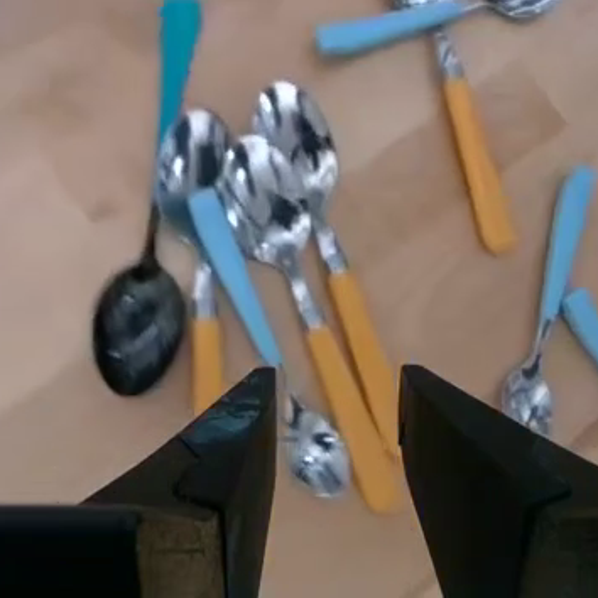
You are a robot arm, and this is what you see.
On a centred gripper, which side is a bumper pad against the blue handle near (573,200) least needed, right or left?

left

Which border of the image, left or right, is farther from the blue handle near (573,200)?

left

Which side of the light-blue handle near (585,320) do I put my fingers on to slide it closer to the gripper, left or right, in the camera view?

right

